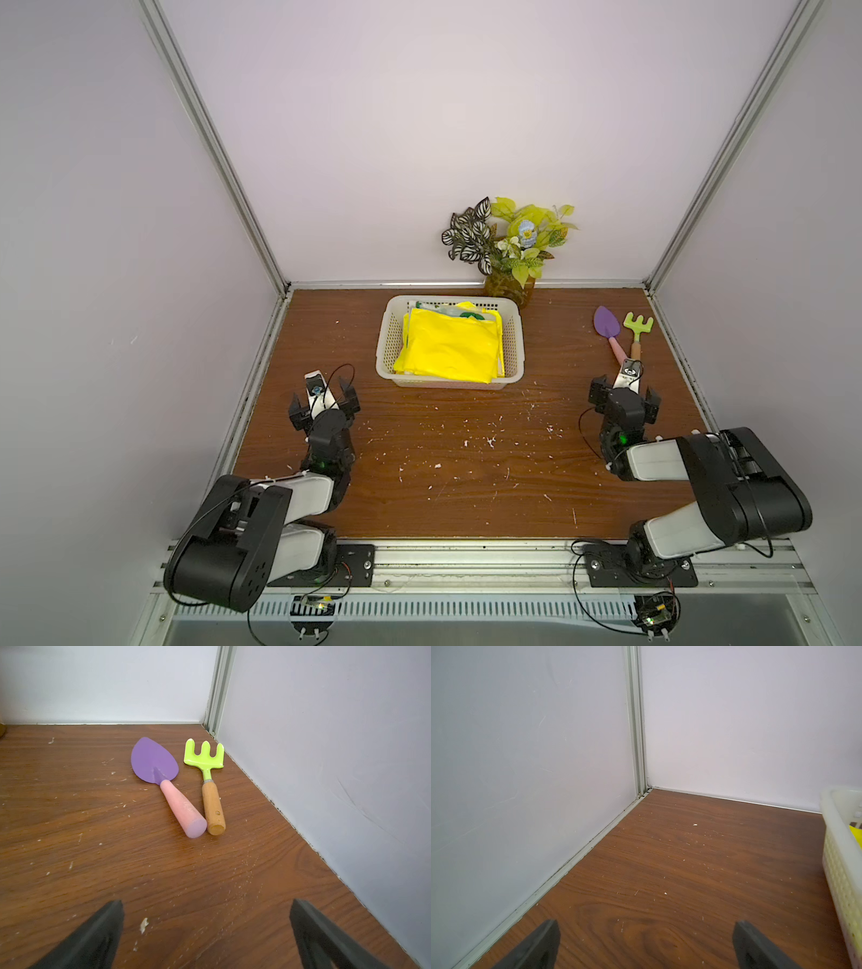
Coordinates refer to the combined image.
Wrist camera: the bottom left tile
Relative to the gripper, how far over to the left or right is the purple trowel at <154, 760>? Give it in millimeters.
80 millimeters left

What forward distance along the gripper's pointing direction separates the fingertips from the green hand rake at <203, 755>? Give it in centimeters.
28.4 centimeters

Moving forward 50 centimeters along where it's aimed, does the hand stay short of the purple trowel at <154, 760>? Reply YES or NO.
NO

